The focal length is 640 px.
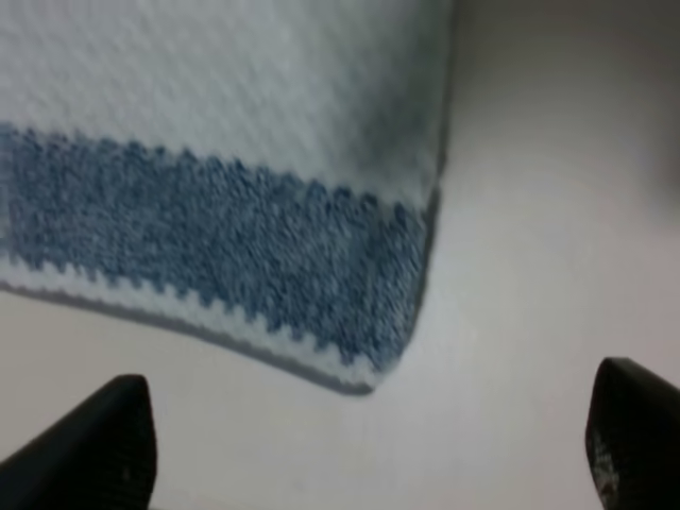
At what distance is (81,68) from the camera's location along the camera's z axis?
19.3 cm

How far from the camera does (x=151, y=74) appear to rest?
188 millimetres

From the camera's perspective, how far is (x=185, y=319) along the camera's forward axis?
0.211 m

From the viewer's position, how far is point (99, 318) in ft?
0.734

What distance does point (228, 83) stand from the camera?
181mm

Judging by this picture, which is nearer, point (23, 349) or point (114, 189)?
point (114, 189)

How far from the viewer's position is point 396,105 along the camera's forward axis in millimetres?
170

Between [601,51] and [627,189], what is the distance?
3.4 centimetres

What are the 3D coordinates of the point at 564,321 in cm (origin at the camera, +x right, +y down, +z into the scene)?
(6.2, 1.9, 17.8)

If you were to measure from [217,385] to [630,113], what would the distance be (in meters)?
0.149

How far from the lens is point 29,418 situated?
0.817ft

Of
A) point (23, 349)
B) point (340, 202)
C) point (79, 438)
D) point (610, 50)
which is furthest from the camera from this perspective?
point (23, 349)

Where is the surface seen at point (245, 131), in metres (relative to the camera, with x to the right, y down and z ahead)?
(-0.026, -0.034, 0.184)

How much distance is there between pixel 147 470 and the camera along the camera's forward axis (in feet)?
0.347

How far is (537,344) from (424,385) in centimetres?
3.5

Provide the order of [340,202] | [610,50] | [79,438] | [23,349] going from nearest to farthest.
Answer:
[79,438]
[610,50]
[340,202]
[23,349]

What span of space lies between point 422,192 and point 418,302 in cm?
3.5

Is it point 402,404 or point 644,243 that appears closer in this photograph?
point 644,243

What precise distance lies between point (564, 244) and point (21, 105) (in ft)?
0.550

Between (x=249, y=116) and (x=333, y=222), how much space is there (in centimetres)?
3.8

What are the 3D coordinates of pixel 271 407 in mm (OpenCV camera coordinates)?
(-22, 51, 214)

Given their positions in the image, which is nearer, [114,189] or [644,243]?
[644,243]

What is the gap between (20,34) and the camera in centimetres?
19.6
